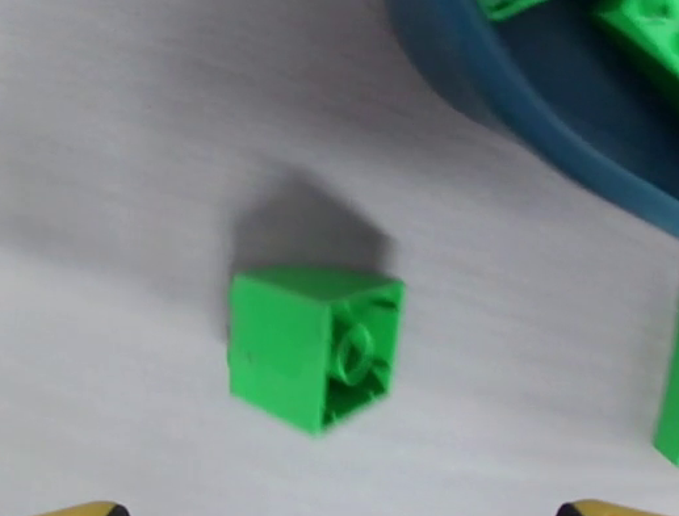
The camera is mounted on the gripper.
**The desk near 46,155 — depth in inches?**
4.9 in from the camera.

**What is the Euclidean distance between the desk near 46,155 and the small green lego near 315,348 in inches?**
Roughly 3.3 in in a straight line.

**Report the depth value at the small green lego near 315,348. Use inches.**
The depth is 4.5 in.

